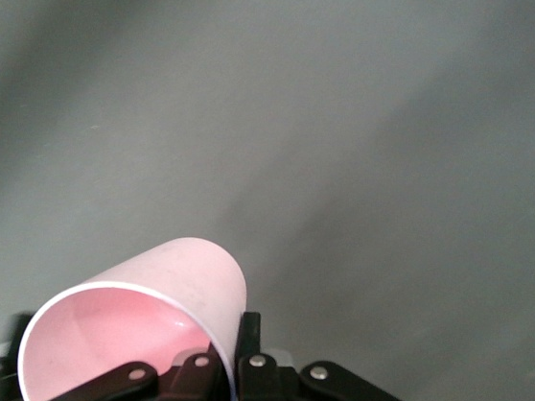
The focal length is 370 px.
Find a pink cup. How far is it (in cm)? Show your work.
Position in the image: (173, 300)
Edge pixels: (37, 313), (236, 340)
Apparent size = √((236 - 37)² + (340 - 313)²) = 201 px
Physical size ≈ 7.1 cm
Distance = focal length × physical size / apparent size = 370 × 7.1 / 201 = 13.1 cm
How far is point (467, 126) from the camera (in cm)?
49.6
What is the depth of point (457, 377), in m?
0.590
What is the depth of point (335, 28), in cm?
47.6
